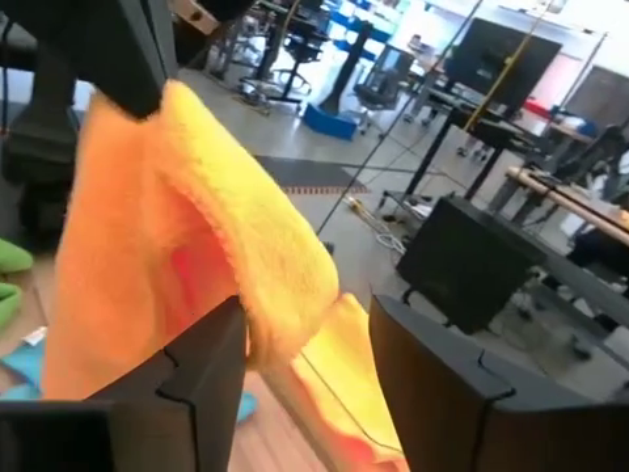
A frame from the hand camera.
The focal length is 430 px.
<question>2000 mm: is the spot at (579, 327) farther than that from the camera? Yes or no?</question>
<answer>Yes.</answer>
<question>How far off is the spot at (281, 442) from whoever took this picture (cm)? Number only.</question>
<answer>44.7</answer>
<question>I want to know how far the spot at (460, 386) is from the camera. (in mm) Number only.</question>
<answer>68</answer>
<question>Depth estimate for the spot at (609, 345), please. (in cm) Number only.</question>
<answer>284.4</answer>
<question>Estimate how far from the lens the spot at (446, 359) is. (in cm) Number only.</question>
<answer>7.3</answer>
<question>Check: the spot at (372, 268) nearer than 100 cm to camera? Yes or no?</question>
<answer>No.</answer>
